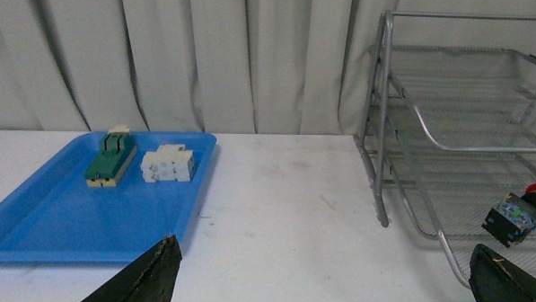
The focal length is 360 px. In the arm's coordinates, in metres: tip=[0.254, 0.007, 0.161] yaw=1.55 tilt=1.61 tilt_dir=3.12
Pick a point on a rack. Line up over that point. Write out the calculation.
Rack: pixel (386, 123)
Spot straight below the gripper: below the picture
Error right in the picture ≈ 0.138 m
Error up in the picture ≈ 0.397 m
Picture right, in the arm's axes = (cos(yaw), sin(yaw)) = (cos(1.55), sin(1.55)) = (0.021, 1.000)
Picture up, in the arm's axes = (-sin(yaw), cos(yaw)) = (-1.000, 0.021)
Move = error right × picture right + error up × picture up = 0.138 × (0.021, 1.000) + 0.397 × (-1.000, 0.021) = (-0.394, 0.146) m
Goal = tip + move = (0.254, 0.007) + (-0.394, 0.146) = (-0.140, 0.153) m
Distance to move = √((-0.394)² + 0.146²) = 0.420 m
Already lined up (within 0.02 m)? 0.420 ≥ 0.02, so no
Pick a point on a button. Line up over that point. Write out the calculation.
Button: pixel (523, 215)
Spot straight below the gripper: below the picture
Error right in the picture ≈ 0.227 m
Error up in the picture ≈ 0.204 m
Picture right, in the arm's axes = (cos(yaw), sin(yaw)) = (cos(1.55), sin(1.55)) = (0.021, 1.000)
Picture up, in the arm's axes = (-sin(yaw), cos(yaw)) = (-1.000, 0.021)
Move = error right × picture right + error up × picture up = 0.227 × (0.021, 1.000) + 0.204 × (-1.000, 0.021) = (-0.199, 0.231) m
Goal = tip + move = (0.254, 0.007) + (-0.199, 0.231) = (0.055, 0.238) m
Distance to move = √((-0.199)² + 0.231²) = 0.305 m
Already lined up (within 0.02 m)? 0.305 ≥ 0.02, so no
